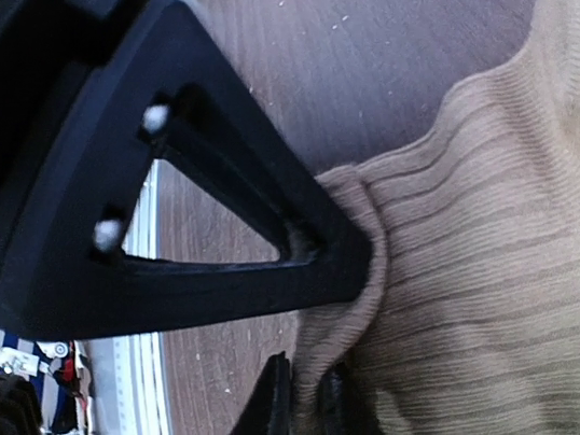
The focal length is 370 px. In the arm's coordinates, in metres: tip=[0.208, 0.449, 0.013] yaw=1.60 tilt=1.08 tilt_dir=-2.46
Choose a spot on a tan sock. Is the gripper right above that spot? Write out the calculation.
Tan sock: pixel (493, 322)
Where the gripper would land: (323, 367)
Error right in the picture ~ 0.050 m
Error up in the picture ~ 0.013 m
Picture right, in the arm's axes = (cos(yaw), sin(yaw)) = (cos(1.60), sin(1.60)) = (-0.029, 1.000)
Picture up, in the arm's axes = (-sin(yaw), cos(yaw)) = (-1.000, -0.029)
Move = error right * picture right + error up * picture up = 0.050 * (-0.029, 1.000) + 0.013 * (-1.000, -0.029) = (-0.014, 0.050) m
New position = tip + move = (0.208, 0.449) + (-0.014, 0.050) = (0.194, 0.499) m
Length of the move = sqrt((-0.014)**2 + 0.050**2) = 0.052 m
Lined up (within 0.02 m)? 0.052 >= 0.02, so no
